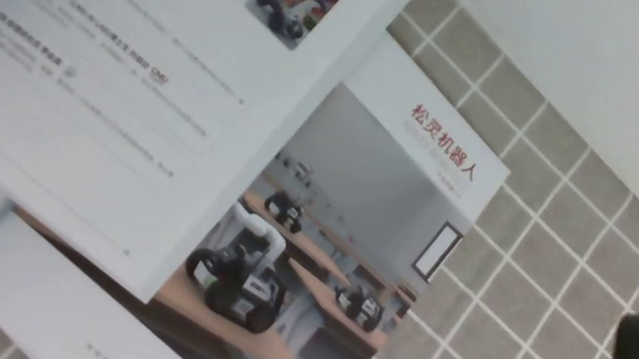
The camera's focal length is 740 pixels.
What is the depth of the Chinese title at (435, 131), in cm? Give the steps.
Real span ≈ 6.3 cm
Opposite edges: (414, 107), (473, 173)
Span in pixels = √((473 - 414)² + (173 - 107)²) = 89 px
Distance from the camera = focal length × real span / span in pixels = 740 × 6.3 / 89 = 52.4 cm
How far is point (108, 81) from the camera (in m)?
0.42
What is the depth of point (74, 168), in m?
0.41
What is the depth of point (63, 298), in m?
0.40
